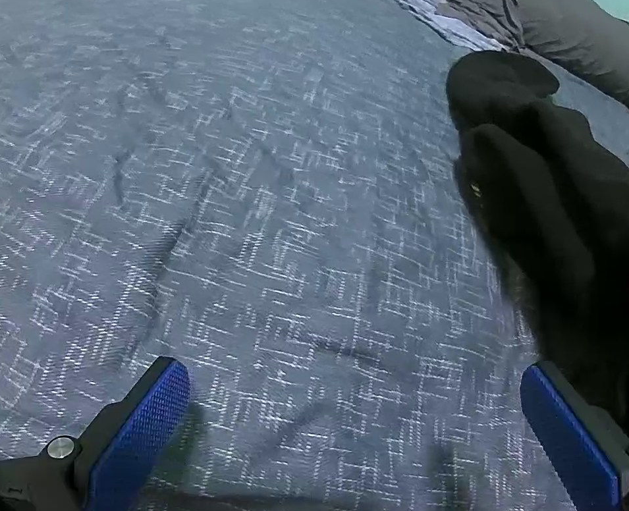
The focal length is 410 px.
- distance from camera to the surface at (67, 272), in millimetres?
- 151 millimetres
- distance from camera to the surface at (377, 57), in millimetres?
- 359 millimetres
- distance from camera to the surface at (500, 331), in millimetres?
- 200 millimetres
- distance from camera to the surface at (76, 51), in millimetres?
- 238 millimetres
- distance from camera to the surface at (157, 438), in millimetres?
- 96 millimetres
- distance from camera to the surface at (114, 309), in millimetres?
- 151 millimetres
